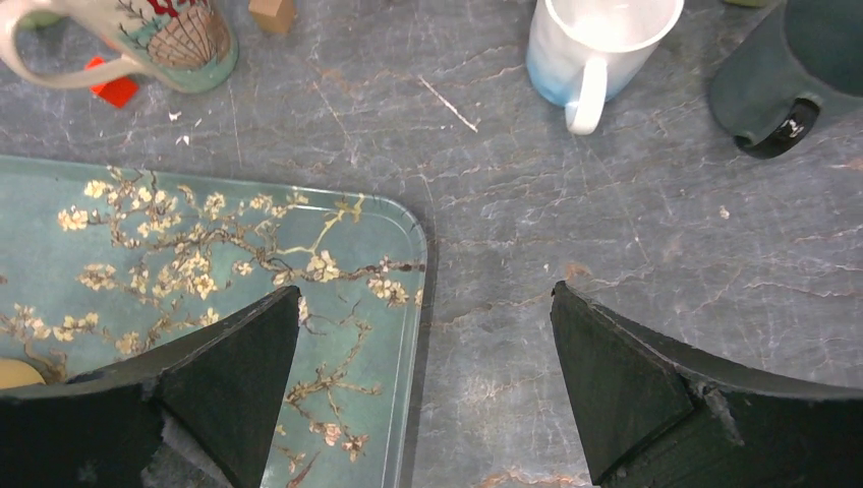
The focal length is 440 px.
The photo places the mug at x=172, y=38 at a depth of 0.304 meters.
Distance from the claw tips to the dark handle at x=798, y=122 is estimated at 0.268 meters.
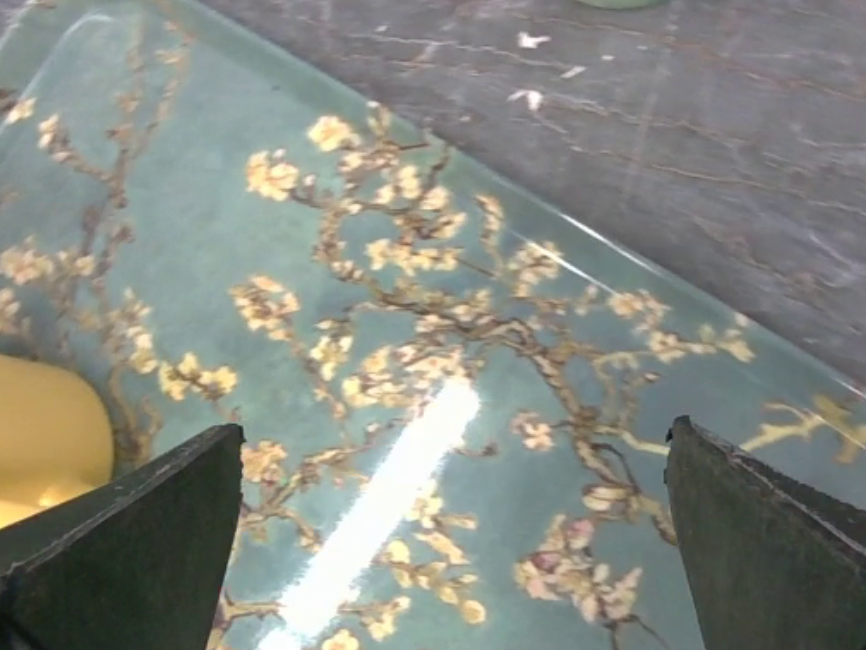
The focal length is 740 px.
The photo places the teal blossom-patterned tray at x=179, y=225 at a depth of 0.305 meters.
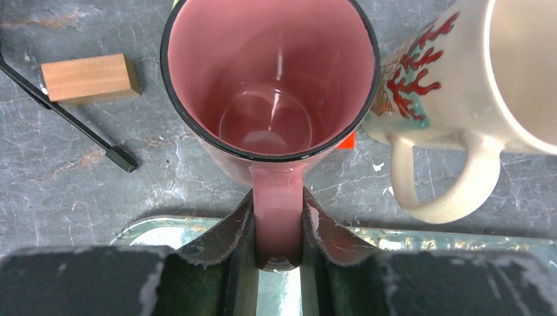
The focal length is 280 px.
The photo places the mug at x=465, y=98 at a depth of 0.129 meters.
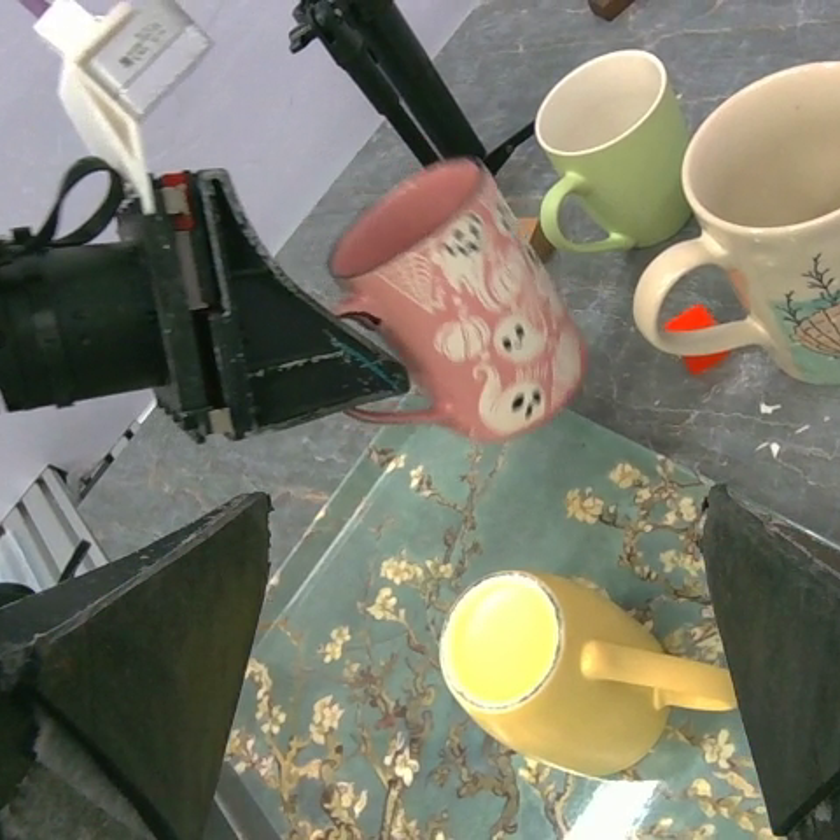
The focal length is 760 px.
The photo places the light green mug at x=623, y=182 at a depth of 0.445 meters.
